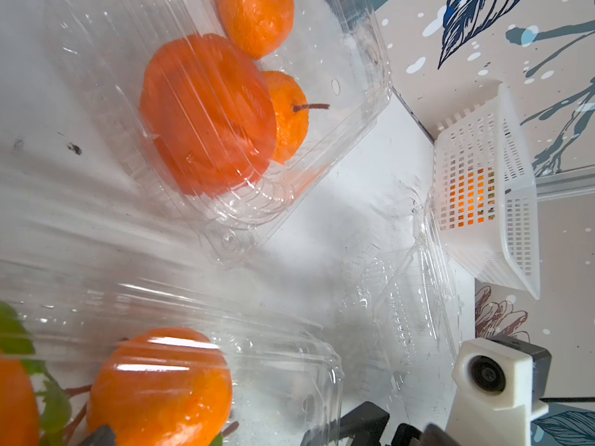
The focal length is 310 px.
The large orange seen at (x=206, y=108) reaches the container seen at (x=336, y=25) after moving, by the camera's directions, 10.8 cm right, 18.3 cm up and 20.4 cm forward.
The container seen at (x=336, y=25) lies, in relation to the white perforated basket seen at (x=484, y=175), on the left side of it in the image.
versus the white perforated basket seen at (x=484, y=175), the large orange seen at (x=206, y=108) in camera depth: closer
